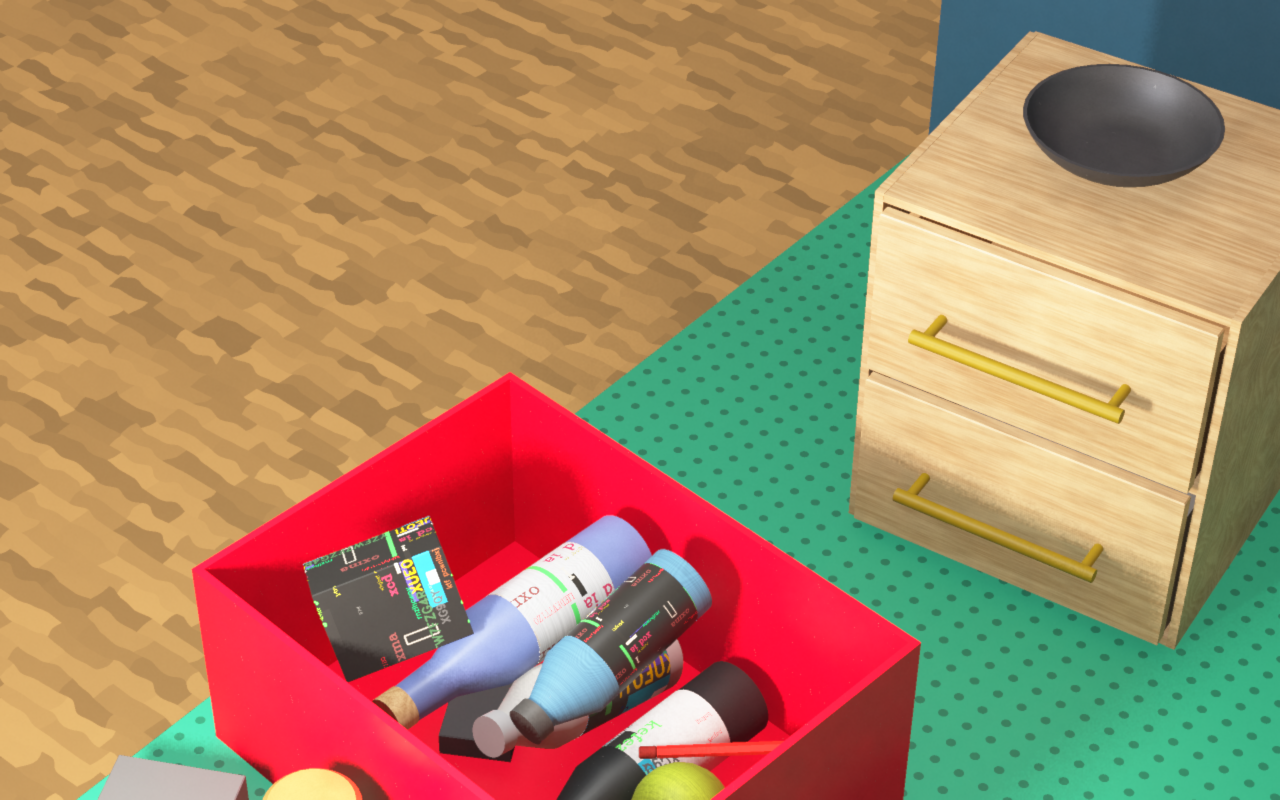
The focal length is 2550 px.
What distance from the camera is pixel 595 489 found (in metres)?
1.894

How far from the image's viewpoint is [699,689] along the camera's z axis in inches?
71.44

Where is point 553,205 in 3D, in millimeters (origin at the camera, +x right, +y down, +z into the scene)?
(-115, -260, 3402)

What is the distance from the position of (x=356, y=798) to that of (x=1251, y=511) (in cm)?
76.9

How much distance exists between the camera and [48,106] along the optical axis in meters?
3.572

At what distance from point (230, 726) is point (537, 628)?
0.243 metres

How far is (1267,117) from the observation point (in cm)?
192.0

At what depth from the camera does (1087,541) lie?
75.00 inches

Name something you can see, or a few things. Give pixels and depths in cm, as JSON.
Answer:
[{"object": "box", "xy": [387, 599], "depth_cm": 172.0}, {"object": "pencil", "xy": [707, 750], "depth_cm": 176.1}]

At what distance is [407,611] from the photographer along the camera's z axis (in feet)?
5.664

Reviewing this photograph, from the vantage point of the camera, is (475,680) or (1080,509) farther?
(1080,509)

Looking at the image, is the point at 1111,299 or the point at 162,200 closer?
the point at 1111,299

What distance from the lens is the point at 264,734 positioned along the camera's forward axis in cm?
179.4

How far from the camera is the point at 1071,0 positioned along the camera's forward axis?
227.8 cm

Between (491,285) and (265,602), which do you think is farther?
(491,285)

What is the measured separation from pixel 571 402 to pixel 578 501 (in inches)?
46.34

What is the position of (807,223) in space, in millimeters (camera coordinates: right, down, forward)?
(222, -234, 3376)

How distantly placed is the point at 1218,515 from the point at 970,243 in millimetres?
291
